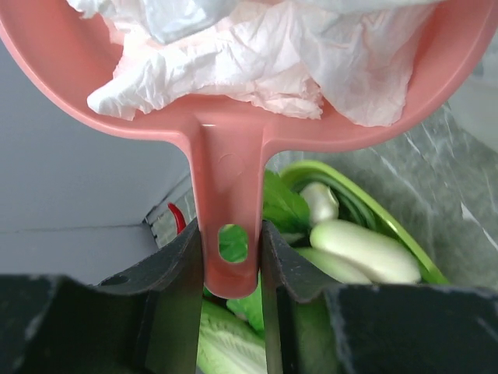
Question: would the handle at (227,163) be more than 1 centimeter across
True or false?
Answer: True.

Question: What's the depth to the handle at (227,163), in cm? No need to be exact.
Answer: 11 centimeters.

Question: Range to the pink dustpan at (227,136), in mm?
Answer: 107 millimeters.

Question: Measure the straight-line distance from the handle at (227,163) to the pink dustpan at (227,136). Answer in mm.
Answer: 10 millimeters.

